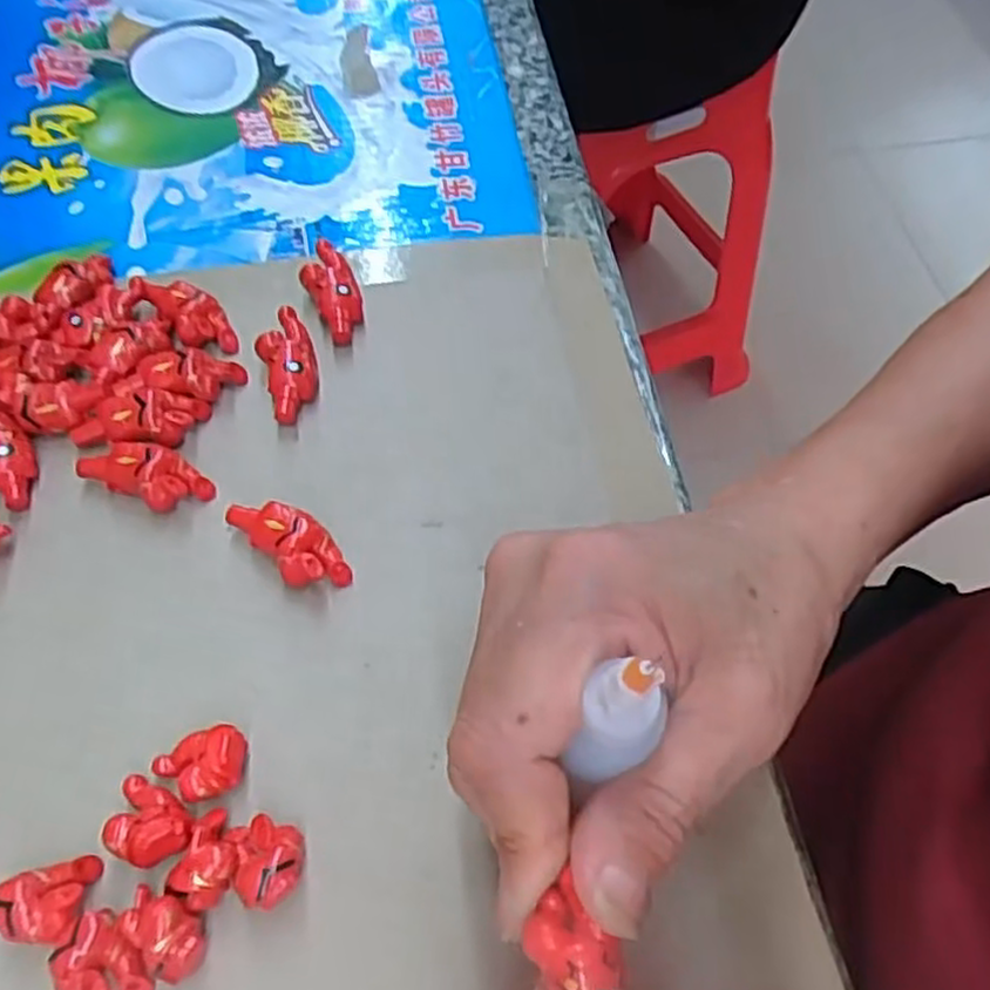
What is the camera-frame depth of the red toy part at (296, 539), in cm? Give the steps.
Opposite edges: (227, 509), (351, 583)
Real size parallel to the image plane: about 4.4 cm
Size in pixels = sqrt((351 - 227)^2 + (583 - 509)^2) = 144 px
Focal length: about 880 px
Distance = focal length * real size / size in pixels = 880 * 4.4 / 144 = 26.9 cm
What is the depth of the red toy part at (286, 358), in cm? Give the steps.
Opposite edges: (279, 307), (308, 404)
Real size parallel to the image plane: about 3.5 cm
Size in pixels = sqrt((308 - 279)^2 + (404 - 307)^2) = 101 px
Distance = focal length * real size / size in pixels = 880 * 3.5 / 101 = 30.5 cm
